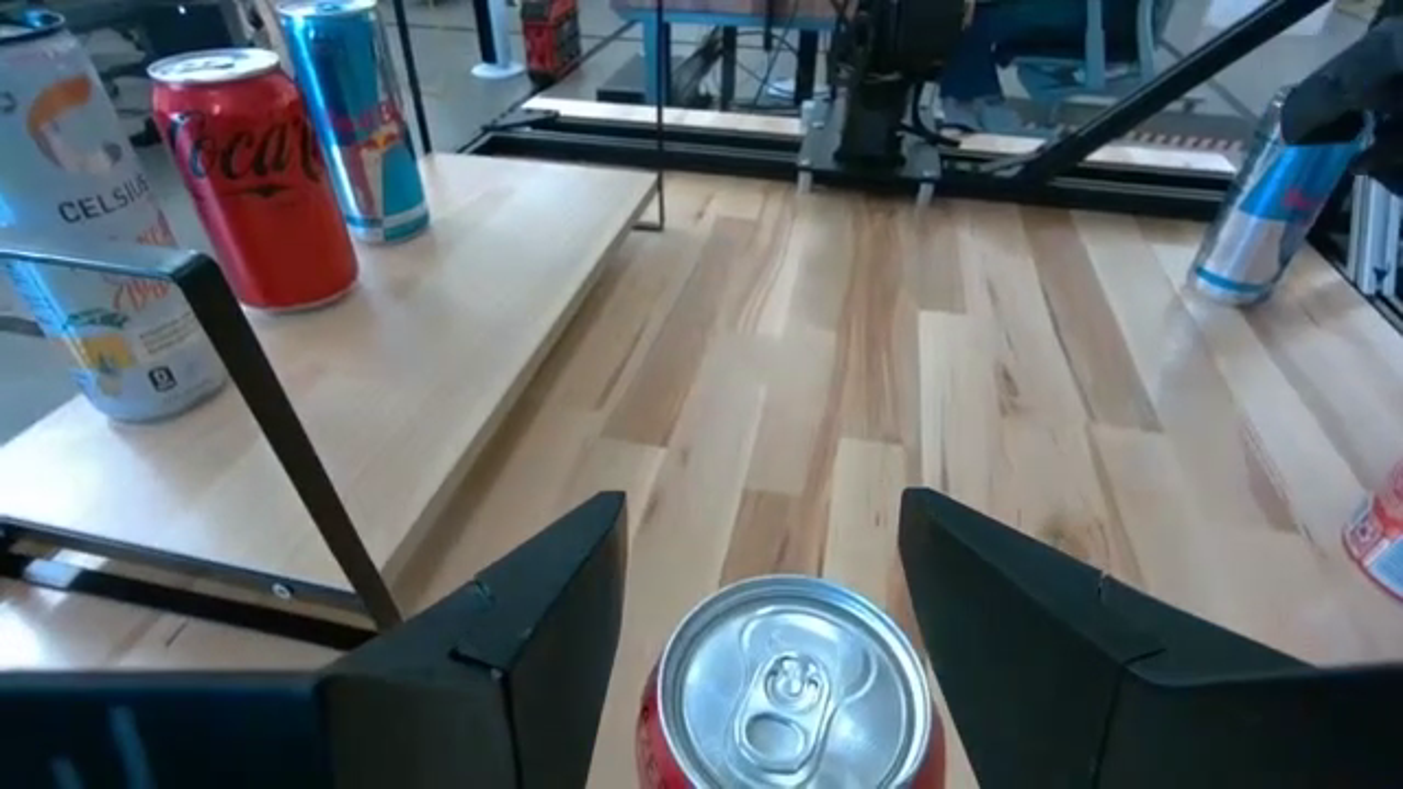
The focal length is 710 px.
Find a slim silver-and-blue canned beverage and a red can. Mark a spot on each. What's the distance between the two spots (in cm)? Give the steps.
Slim silver-and-blue canned beverage: at (1287, 176), depth ≈ 43.5 cm
Red can: at (231, 110), depth ≈ 31.9 cm
Difference across the image ≈ 57.6 cm
Depth difference = 43.5 − 31.9 = 11.6 cm
Total distance = √(difference across the image² + depth difference²) = √(57.6² + 11.6²) = 58.8 cm
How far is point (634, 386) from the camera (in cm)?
41.8
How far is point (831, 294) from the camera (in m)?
0.503
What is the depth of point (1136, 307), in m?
0.492
